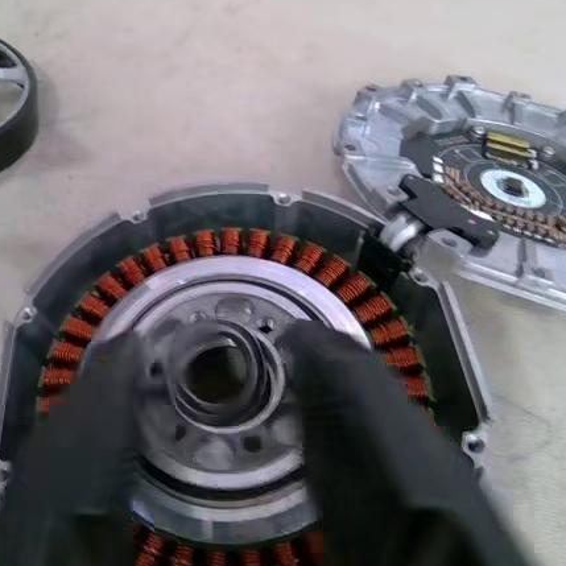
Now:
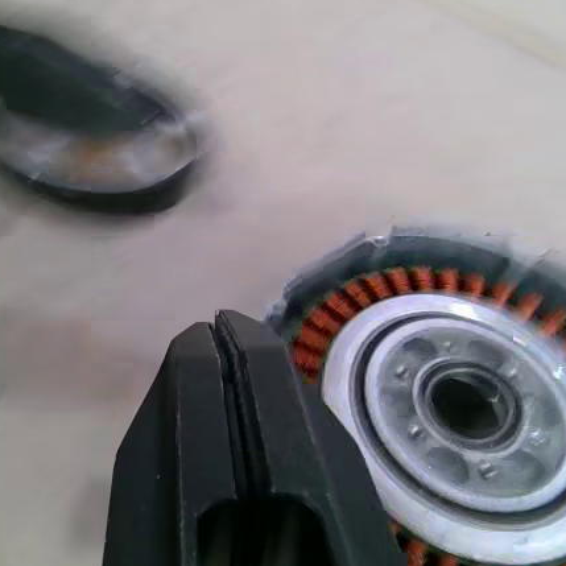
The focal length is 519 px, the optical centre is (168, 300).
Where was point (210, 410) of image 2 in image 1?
on the gripper
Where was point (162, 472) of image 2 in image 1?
on the gripper
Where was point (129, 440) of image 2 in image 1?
on the gripper
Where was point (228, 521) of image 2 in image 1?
on the gripper
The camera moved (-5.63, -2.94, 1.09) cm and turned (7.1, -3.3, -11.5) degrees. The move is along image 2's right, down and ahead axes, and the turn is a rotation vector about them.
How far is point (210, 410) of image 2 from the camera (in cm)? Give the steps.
In image 1: it moves with the camera, so can't triangulate
Depth ≈ 6.5 cm
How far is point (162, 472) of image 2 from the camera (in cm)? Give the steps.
In image 1: it moves with the camera, so can't triangulate
Depth ≈ 6.1 cm
